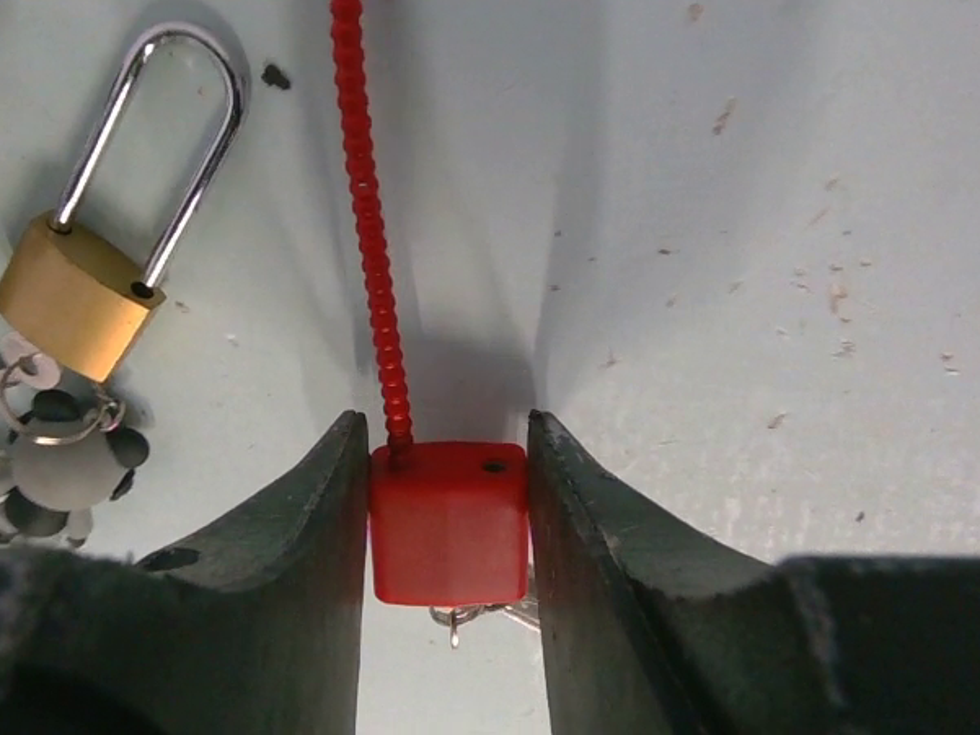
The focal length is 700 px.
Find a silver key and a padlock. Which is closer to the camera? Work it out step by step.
Silver key: at (30, 369), depth ≈ 16.6 cm
Padlock: at (77, 299), depth ≈ 14.5 cm
Comparison: 14.5 < 16.6
Answer: padlock
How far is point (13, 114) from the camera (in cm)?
14.2
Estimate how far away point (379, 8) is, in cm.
11.8
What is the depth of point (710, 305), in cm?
13.2
